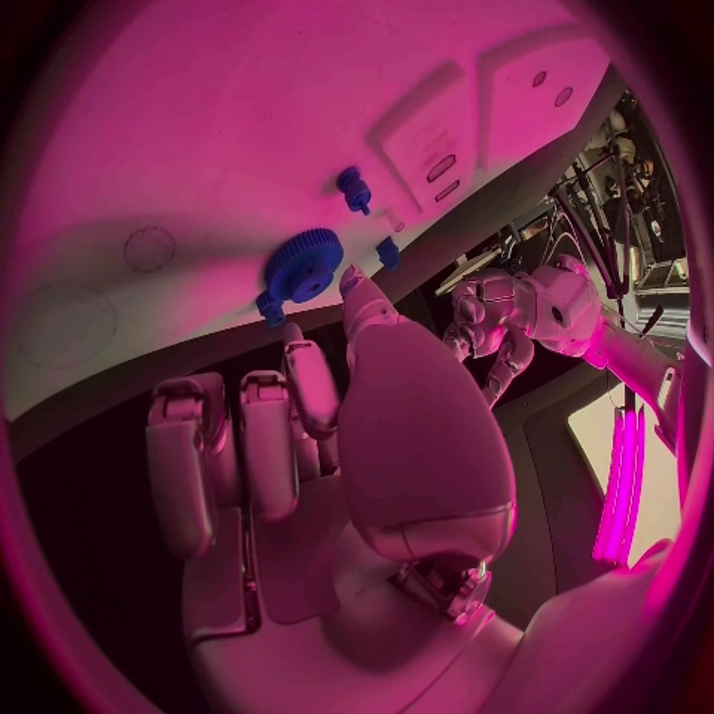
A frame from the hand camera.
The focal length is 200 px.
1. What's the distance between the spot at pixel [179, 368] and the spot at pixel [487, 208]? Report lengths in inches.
about 18.5 in
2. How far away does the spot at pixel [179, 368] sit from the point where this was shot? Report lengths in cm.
about 16.9 cm
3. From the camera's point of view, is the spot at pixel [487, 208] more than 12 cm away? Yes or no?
yes
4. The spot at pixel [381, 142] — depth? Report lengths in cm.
about 7.3 cm
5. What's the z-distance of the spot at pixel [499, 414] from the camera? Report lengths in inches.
about 92.0 in
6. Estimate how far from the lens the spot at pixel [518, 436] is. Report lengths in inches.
about 71.9 in
